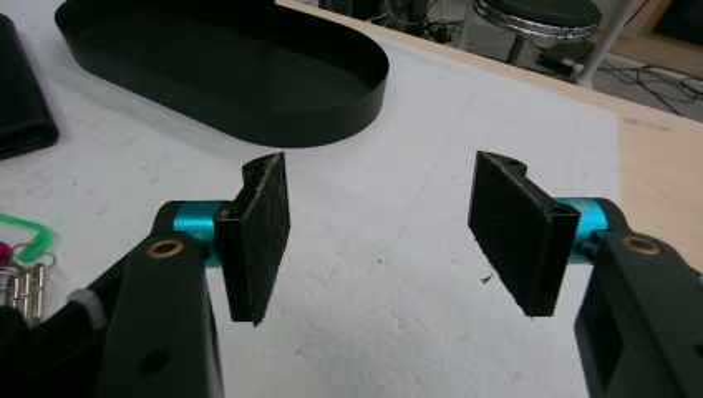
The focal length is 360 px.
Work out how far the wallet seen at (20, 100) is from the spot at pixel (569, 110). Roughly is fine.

42 cm.

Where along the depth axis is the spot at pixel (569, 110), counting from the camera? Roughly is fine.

32 cm.

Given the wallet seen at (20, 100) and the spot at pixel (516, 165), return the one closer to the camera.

The spot at pixel (516, 165).

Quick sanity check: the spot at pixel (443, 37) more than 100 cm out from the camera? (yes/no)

Yes.

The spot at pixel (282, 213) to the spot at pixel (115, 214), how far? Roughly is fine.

14 cm.

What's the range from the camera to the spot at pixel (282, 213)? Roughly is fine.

11 cm.

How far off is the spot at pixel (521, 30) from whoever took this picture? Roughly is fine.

88 cm.

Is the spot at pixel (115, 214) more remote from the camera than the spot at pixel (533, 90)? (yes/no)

No.

